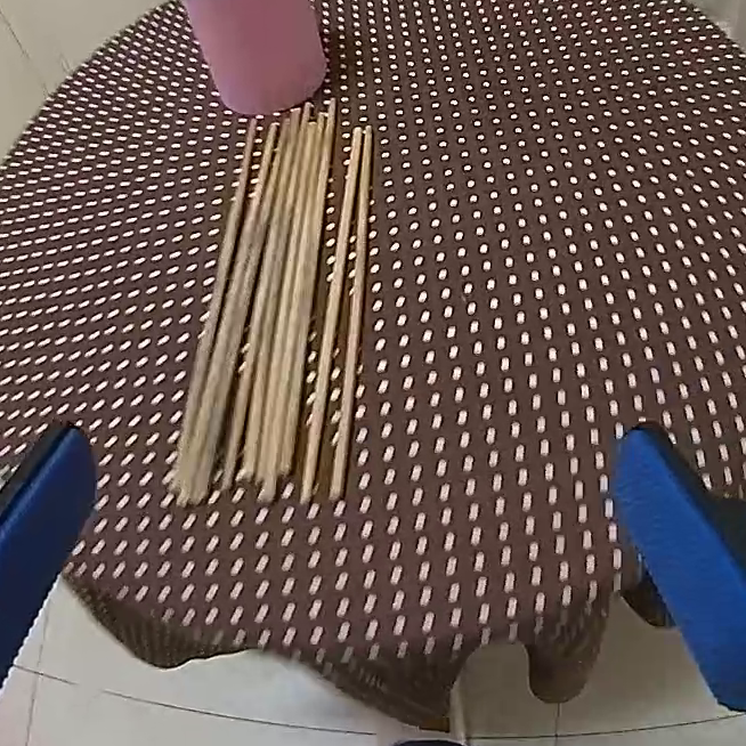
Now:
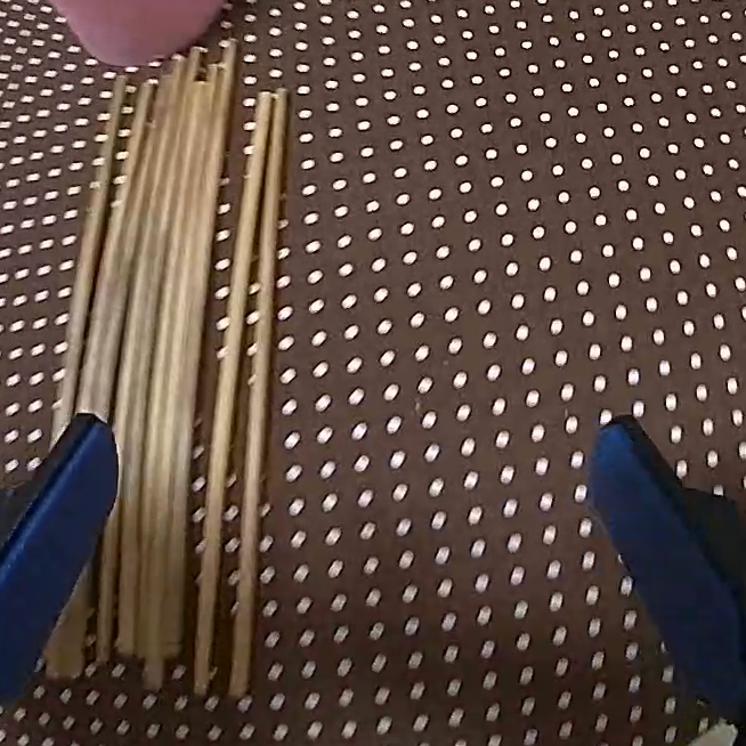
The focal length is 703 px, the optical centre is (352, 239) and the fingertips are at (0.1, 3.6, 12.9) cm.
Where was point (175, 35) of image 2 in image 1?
[291, 97]
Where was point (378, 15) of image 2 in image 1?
[433, 97]
